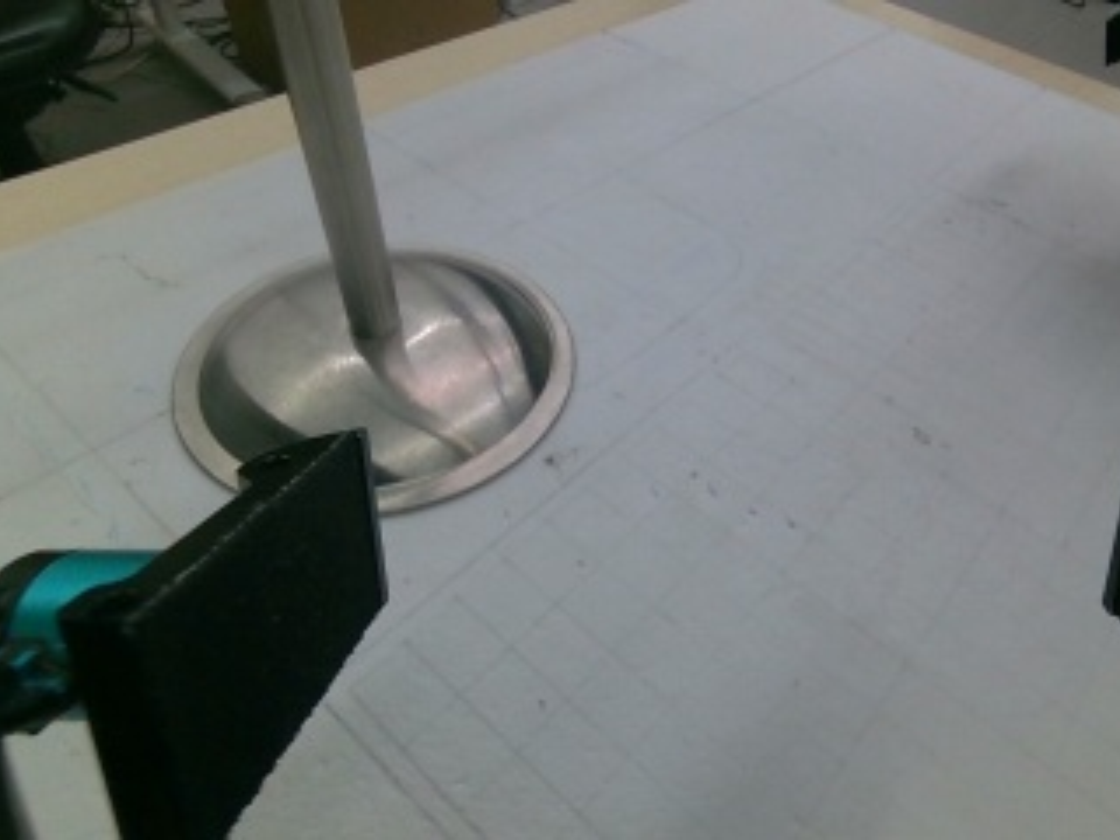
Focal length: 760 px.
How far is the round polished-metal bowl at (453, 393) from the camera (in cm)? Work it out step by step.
Physical span ≈ 14.3 cm
Opposite edges: (176, 381), (568, 381)
Span in the image = 568 − 176 = 392 px
Distance from the camera = focal length × physical span / span in the image = 760 × 14.3 / 392 = 27.7 cm
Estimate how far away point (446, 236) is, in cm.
35.9
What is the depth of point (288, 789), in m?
0.196
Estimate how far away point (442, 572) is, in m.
0.242
